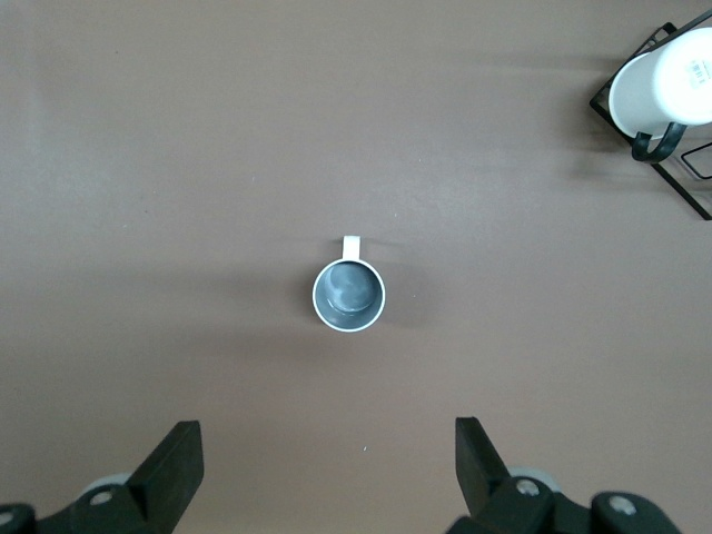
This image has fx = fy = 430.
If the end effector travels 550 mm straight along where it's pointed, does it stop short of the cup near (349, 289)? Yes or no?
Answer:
No
